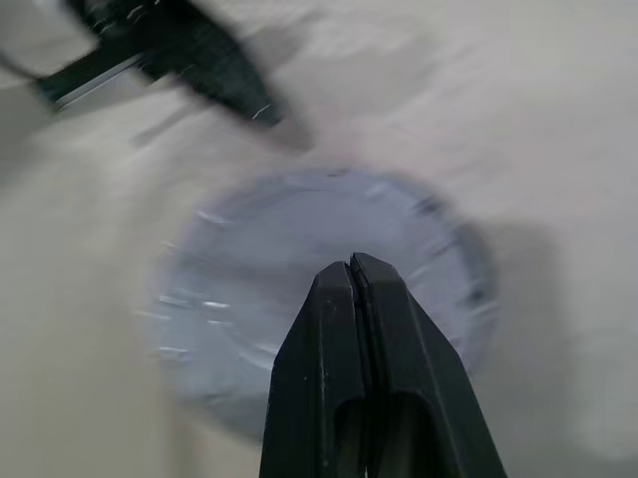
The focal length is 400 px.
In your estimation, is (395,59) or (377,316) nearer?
(377,316)

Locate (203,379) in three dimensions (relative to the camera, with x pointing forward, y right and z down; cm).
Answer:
(11.4, -3.2, 4.1)

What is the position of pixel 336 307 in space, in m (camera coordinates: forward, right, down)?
(0.071, 0.004, 0.012)

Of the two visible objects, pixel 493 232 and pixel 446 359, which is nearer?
pixel 446 359

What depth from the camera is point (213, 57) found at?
170mm

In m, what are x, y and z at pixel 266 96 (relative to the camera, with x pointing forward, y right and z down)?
(0.164, -0.020, -0.060)

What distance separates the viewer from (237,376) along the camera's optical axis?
0.112 meters

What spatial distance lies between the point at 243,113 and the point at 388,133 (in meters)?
0.070

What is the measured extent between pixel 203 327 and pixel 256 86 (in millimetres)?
102

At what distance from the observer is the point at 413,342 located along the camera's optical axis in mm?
65

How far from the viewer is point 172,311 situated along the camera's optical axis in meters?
0.127

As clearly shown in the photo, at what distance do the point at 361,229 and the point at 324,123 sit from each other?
0.093 m

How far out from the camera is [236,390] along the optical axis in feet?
0.360

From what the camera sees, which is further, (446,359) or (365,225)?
(365,225)

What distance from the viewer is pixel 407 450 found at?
0.059 m

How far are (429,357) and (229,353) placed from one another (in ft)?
0.228

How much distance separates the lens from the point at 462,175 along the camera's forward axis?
163 mm

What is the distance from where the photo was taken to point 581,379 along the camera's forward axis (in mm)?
117

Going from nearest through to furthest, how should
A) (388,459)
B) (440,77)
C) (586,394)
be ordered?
(388,459), (586,394), (440,77)

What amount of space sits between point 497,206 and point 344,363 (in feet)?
0.380

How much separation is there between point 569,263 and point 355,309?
0.341 ft

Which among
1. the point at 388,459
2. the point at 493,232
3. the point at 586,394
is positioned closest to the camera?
the point at 388,459

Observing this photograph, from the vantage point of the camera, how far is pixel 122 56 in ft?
0.563
